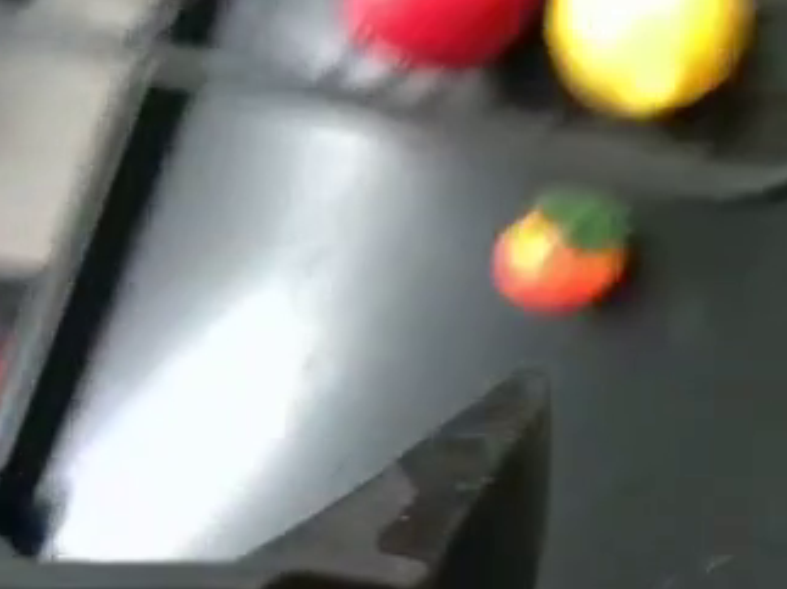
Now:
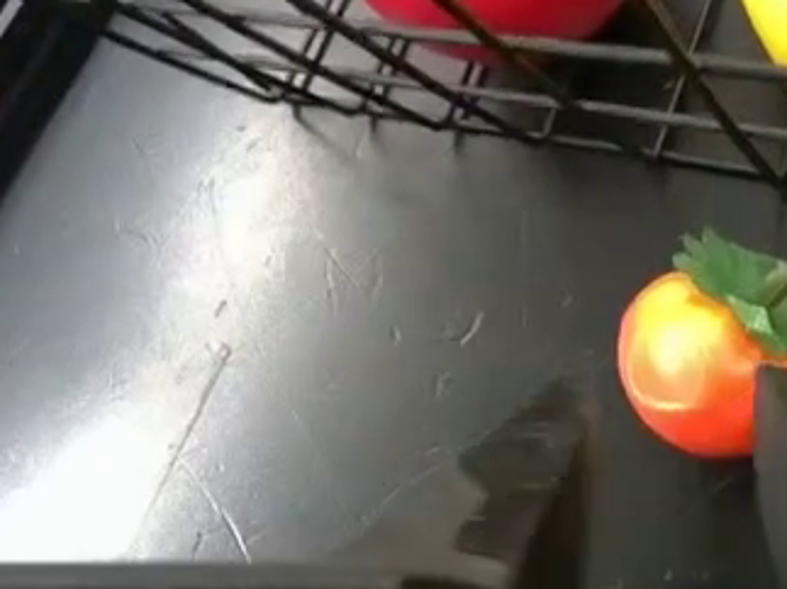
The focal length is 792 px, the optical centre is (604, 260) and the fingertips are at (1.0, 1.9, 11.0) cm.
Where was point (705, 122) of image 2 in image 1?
[556, 116]
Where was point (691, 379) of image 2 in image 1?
[531, 270]
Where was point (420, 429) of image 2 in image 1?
[425, 292]
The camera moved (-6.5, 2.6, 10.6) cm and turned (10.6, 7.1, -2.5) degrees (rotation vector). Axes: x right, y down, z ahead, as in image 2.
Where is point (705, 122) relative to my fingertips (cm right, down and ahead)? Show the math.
Match in image 1: (556, 116)
Lens distortion: small
Corrected for the turn = (556, 116) rotated by (-10.6, -7.1, 2.5) degrees = (461, 259)
Parallax in x = 461 − 705 = -244 px
Pixels from centre = 461 − 604 = -143 px
Depth = (focal length × move right − pixels from centre × move ahead) ÷ parallax = (792 × (-6.5) − (-143) × 10.6) ÷ (-244) = (-5148 − (-1515.8)) ÷ (-244) = -3632.2 ÷ (-244) = 14.9 cm
Right of the camera = (x − centre x) × depth ÷ focal length = (705 − 604) × 14.9 ÷ 792 = 1.9 cm
Down from the camera = (y − centre y) × depth ÷ focal length = (122 − 260) × 14.9 ÷ 792 = -2.6 cm
Offset = (right, down, depth) − fingertips = (1.9, -2.6, 14.9) − (1.0, 1.9, 11.0) = (0.9, -4.5, 3.9) cm
Between the fingers? no
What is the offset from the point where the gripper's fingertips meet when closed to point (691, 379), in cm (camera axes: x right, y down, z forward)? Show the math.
Match in image 1: (531, 270)
Lens distortion: small
Corrected for the turn = (531, 270) rotated by (-10.6, -7.1, 2.5) degrees = (424, 415)
Parallax in x = 424 − 691 = -267 px
Pixels from centre = 424 − 604 = -180 px
Depth = (focal length × move right − pixels from centre × move ahead) ÷ parallax = (792 × (-6.5) − (-180) × 10.6) ÷ (-267) = (-5148 − (-1908)) ÷ (-267) = -3240 ÷ (-267) = 12.1 cm
Right of the camera = (x − centre x) × depth ÷ focal length = (691 − 604) × 12.1 ÷ 792 = 1.3 cm
Down from the camera = (y − centre y) × depth ÷ focal length = (379 − 260) × 12.1 ÷ 792 = 1.8 cm
Offset = (right, down, depth) − fingertips = (1.3, 1.8, 12.1) − (1.0, 1.9, 11.0) = (0.3, -0.1, 1.1) cm
Between the fingers? maybe
